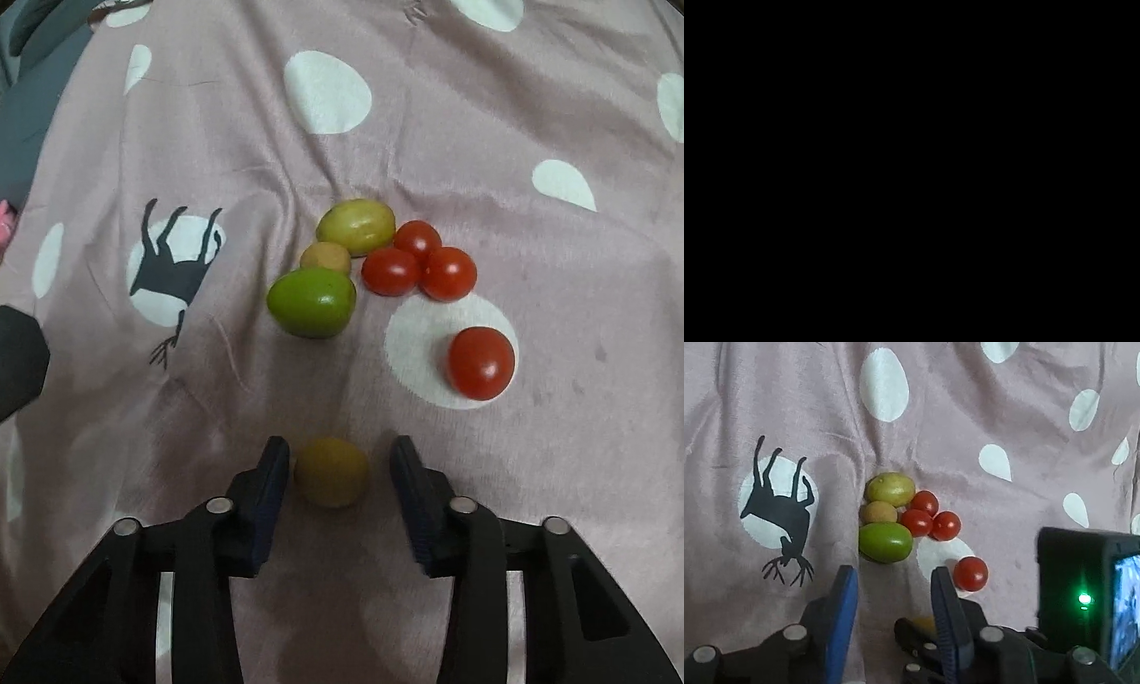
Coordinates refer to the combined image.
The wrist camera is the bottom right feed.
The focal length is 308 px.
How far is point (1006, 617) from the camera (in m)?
0.26
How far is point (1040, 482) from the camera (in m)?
0.45
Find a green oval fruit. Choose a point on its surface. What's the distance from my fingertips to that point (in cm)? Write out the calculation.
Where the fingertips would meet: pixel (898, 579), depth ≈ 13.1 cm
Green oval fruit: pixel (886, 542), depth ≈ 23.4 cm
Ahead = object depth − fingertip depth = 23.4 − 13.1 = 10.3 cm
Right of the fingertips ≈ -0.9 cm
Down from the fingertips ≈ -0.2 cm
Straight-line distance = √(ahead² + right² + down²) = √(10.3² + (-0.9)² + (-0.2)²) = 10.3 cm
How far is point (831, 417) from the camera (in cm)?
24.9
